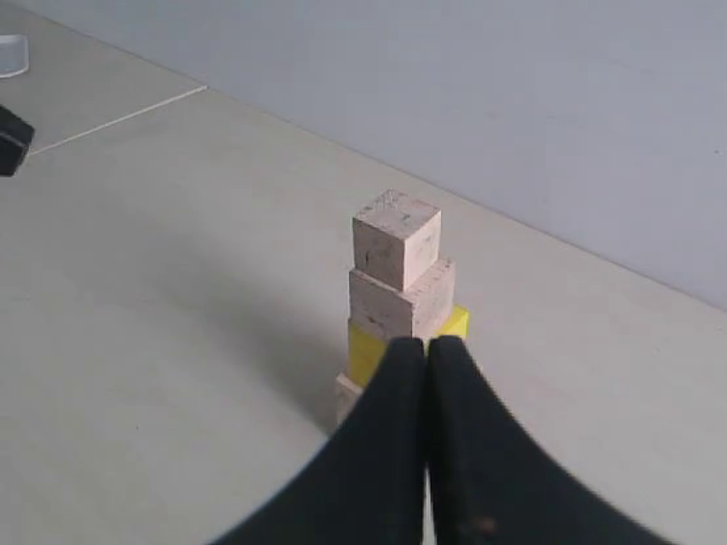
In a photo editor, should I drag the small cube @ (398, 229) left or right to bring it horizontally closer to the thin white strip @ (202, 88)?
left

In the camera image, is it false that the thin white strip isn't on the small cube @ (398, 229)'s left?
yes

